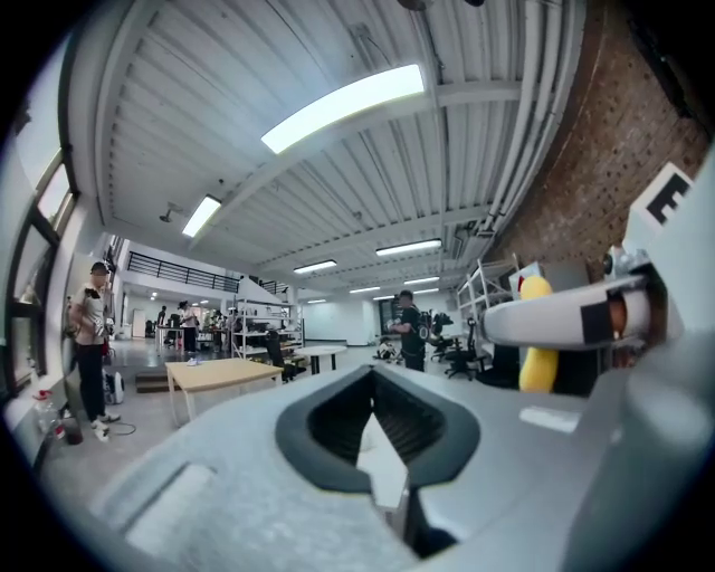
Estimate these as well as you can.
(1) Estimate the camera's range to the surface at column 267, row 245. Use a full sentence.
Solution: In camera coordinates, the surface at column 267, row 245 has a depth of 2.95 m.
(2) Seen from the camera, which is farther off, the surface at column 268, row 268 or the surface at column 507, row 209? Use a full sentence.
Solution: Comparing the surface at column 507, row 209 and the surface at column 268, row 268, the more distant object is the surface at column 268, row 268.
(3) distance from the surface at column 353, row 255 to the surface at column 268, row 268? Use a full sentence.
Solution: The straight-line distance between the surface at column 353, row 255 and the surface at column 268, row 268 is 2.06 m.
